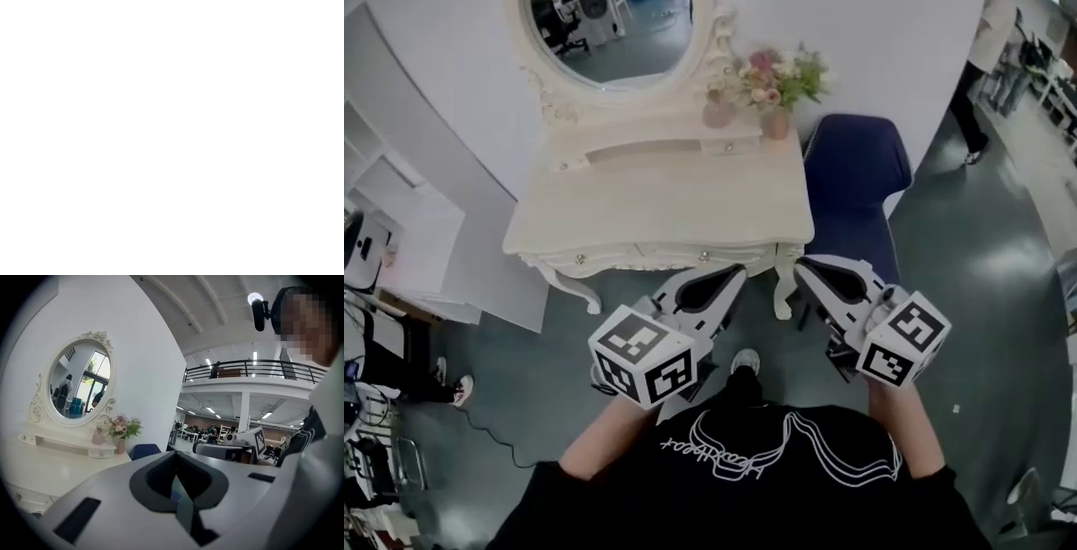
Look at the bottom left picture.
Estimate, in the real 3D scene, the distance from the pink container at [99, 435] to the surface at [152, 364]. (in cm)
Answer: About 77.4 centimetres.
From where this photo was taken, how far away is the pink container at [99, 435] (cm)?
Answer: About 45.2 centimetres.
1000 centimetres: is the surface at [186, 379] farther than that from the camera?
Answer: No.
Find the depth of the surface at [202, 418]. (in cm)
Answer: About 607.5 centimetres.
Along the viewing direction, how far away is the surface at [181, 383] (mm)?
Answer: About 1134 millimetres.
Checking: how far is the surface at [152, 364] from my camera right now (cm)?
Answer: About 73.6 centimetres.
